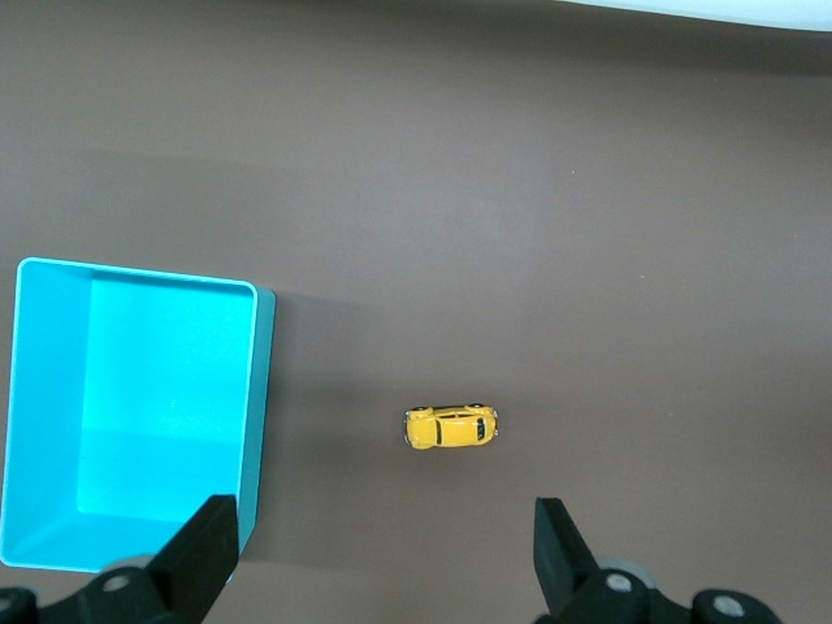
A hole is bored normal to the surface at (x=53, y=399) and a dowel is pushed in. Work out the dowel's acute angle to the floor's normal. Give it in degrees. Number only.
88

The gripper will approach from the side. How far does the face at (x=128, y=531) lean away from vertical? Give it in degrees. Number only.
5

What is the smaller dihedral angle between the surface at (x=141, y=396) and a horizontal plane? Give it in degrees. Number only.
1

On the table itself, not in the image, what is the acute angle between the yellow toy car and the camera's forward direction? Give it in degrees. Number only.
86

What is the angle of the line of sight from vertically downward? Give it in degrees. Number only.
3

